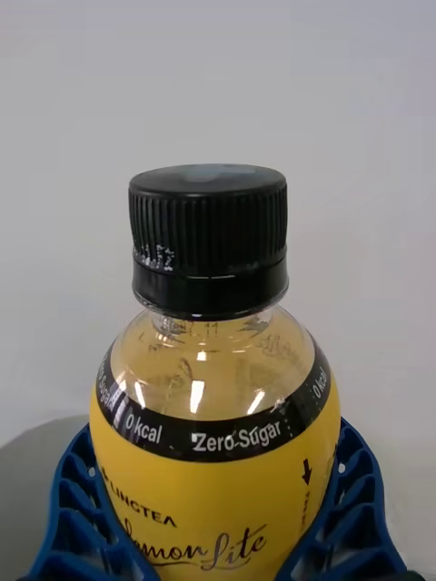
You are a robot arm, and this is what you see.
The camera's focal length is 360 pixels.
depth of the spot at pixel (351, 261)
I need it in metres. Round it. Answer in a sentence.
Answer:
The distance between the lens and the spot at pixel (351, 261) is 0.27 metres.
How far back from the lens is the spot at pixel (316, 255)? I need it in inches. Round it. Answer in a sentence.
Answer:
The spot at pixel (316, 255) appears at a camera distance of 11 inches.
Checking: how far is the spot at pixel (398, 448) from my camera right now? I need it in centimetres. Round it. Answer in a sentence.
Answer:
Along the camera's viewing axis, the spot at pixel (398, 448) is 33 centimetres out.
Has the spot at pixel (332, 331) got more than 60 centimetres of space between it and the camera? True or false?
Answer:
false
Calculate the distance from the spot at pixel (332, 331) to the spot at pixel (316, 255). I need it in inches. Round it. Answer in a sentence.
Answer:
The spot at pixel (332, 331) and the spot at pixel (316, 255) are 3 inches apart.
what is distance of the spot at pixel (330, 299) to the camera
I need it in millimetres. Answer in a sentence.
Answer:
The camera is separated from the spot at pixel (330, 299) by 284 millimetres.
